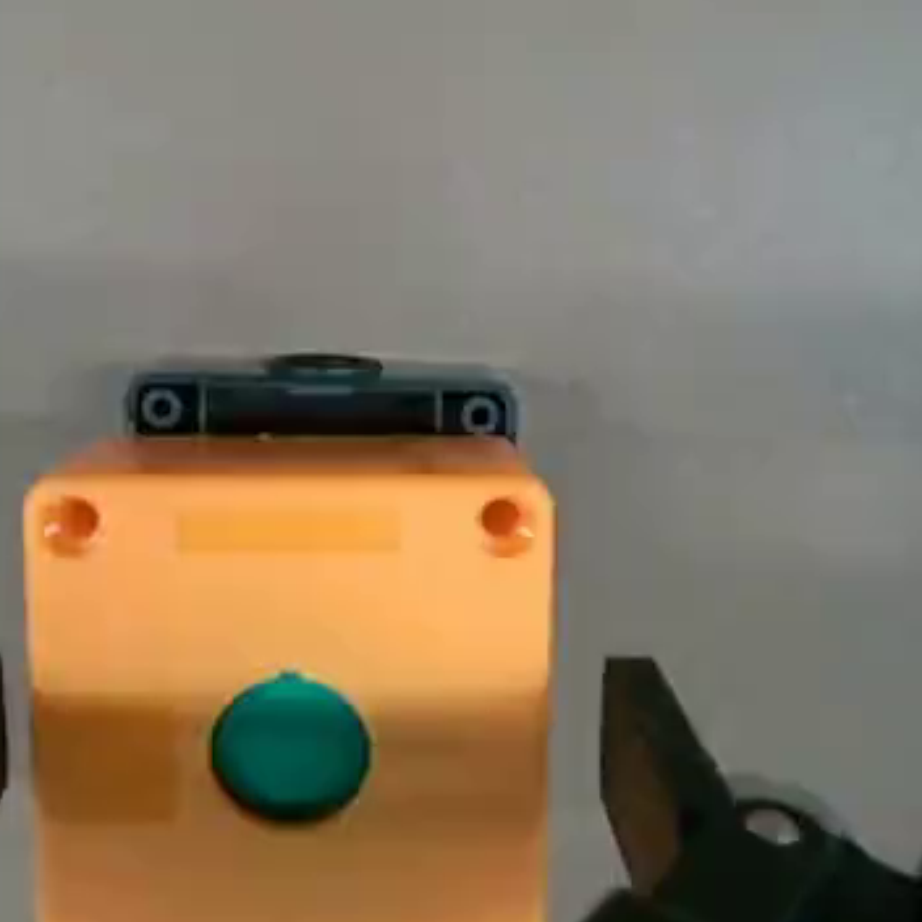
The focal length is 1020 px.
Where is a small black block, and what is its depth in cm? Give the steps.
Location: (320, 409)
Opposite edges: (127, 395), (514, 399)
Apparent span = √((514 − 127)² + (399 − 395)²) = 387 px
True span ≈ 6.9 cm
Distance = focal length × true span / apparent span = 1020 × 6.9 / 387 = 18.2 cm
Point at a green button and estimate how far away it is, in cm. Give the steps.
Location: (292, 745)
Opposite edges: (235, 694), (346, 805)
Apparent span = √((346 − 235)² + (805 − 694)²) = 157 px
True span ≈ 2.1 cm
Distance = focal length × true span / apparent span = 1020 × 2.1 / 157 = 13.6 cm
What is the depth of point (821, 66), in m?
0.206
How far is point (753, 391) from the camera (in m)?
0.211
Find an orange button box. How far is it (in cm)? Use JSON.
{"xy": [286, 567], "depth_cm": 13.1}
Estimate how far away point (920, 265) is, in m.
0.210
